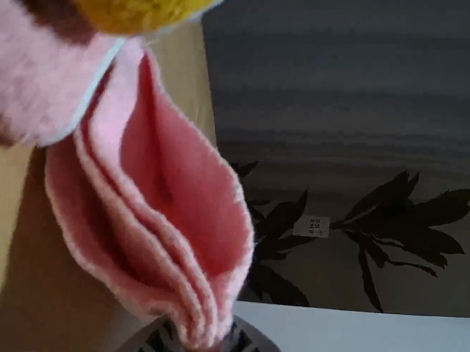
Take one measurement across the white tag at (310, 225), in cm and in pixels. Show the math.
Actual size: about 12.0 cm
Edges: (294, 225), (329, 227)
Size in the image = sqrt((329 - 294)^2 + (227 - 225)^2) = 35 px
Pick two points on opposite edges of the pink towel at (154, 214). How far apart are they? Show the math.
Actual size: about 6.5 cm
Edges: (81, 265), (227, 164)
Size in the image = sqrt((227 - 81)^2 + (265 - 164)^2) = 178 px
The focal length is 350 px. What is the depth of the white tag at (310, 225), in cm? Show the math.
Depth = focal length * actual size / size in the image = 350 * 12.0 / 35 = 120.0 cm
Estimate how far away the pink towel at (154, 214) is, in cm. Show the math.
Depth = focal length * actual size / size in the image = 350 * 6.5 / 178 = 12.8 cm
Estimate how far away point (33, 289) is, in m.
0.126
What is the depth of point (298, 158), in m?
1.287
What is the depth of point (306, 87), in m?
1.009
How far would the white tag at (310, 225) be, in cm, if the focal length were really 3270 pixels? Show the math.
Depth = focal length * actual size / size in the image = 3270 * 12.0 / 35 = 1121.1 cm
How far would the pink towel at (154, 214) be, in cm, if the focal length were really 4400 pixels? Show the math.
Depth = focal length * actual size / size in the image = 4400 * 6.5 / 178 = 160.7 cm
